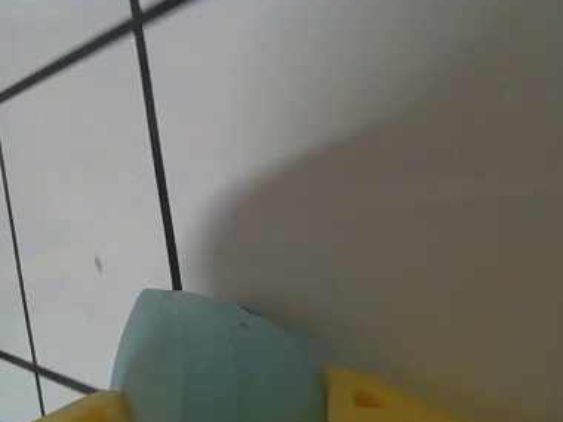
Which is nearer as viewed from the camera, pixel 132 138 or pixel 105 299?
pixel 132 138

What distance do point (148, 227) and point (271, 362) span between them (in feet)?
0.221

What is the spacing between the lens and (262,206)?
0.375 ft

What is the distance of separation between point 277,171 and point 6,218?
142 mm

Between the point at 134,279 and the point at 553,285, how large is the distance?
0.103 meters

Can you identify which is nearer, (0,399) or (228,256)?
(228,256)

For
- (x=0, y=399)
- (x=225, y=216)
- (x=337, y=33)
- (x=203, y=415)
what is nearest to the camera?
(x=203, y=415)

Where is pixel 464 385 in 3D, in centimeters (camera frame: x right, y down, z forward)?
(2.7, 2.6, 9.1)

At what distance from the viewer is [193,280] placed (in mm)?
134

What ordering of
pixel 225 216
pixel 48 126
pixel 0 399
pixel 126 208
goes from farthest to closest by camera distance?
pixel 0 399 > pixel 48 126 > pixel 126 208 > pixel 225 216

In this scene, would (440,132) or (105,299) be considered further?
(105,299)

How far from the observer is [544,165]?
7.8cm

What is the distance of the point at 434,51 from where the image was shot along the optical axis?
8.6 cm

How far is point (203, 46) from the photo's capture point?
0.119 m

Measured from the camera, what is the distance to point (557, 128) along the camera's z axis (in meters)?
0.077

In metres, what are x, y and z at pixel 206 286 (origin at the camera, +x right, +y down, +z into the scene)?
(-0.017, 0.017, 0.130)

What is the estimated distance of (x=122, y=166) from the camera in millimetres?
147

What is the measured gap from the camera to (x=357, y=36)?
0.094 m

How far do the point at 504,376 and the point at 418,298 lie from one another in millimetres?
16

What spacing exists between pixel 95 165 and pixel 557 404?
12.1cm

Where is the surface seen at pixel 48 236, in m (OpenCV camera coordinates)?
(-0.077, 0.008, 0.186)

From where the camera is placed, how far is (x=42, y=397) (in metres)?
0.211

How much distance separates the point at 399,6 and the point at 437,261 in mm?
38
